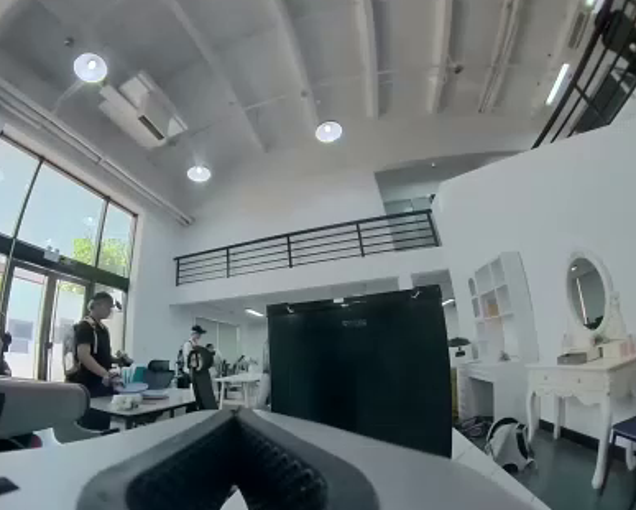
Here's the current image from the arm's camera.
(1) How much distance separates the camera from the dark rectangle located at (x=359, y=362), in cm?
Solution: 53
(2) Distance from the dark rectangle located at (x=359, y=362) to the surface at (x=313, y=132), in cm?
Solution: 603
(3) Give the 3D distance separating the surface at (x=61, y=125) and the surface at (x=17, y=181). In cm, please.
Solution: 121
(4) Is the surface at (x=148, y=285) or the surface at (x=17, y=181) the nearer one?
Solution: surface at (x=17, y=181)
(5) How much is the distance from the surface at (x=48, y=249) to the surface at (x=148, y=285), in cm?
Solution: 225
